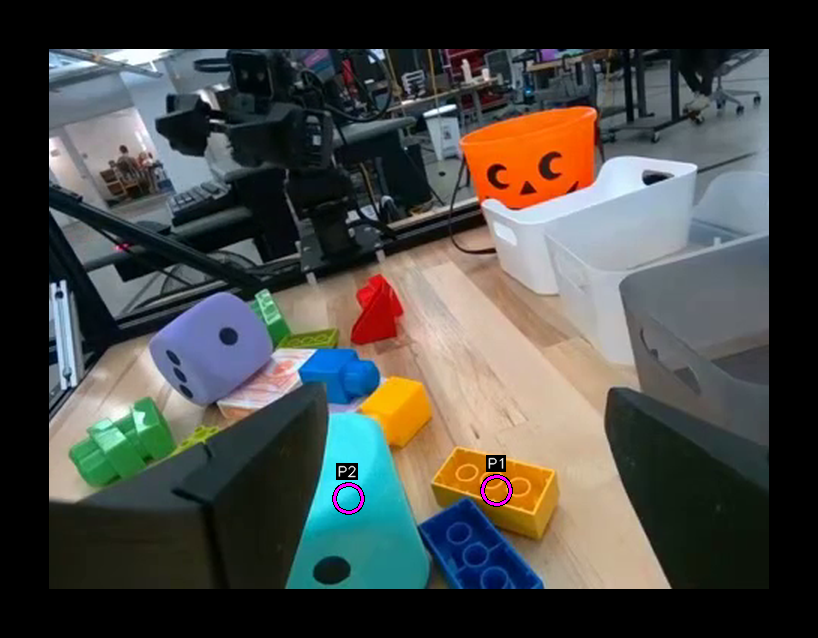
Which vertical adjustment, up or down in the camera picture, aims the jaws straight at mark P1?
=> Down
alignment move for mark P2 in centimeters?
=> Left by 4.2 centimeters; down by 8.2 centimeters
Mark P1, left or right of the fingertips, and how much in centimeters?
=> Right by 2.9 centimeters
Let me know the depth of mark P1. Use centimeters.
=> 26.7 centimeters
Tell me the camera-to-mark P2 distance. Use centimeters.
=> 20.0 centimeters
